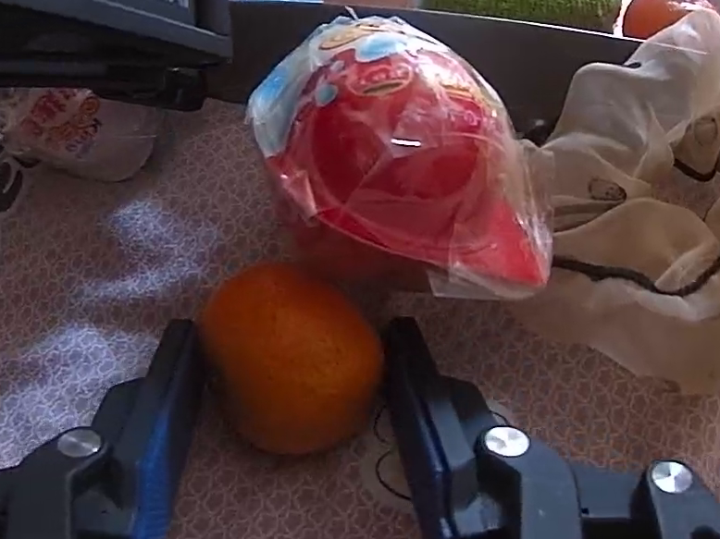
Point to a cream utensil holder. Not in frame.
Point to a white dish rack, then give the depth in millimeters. No white dish rack in this image.
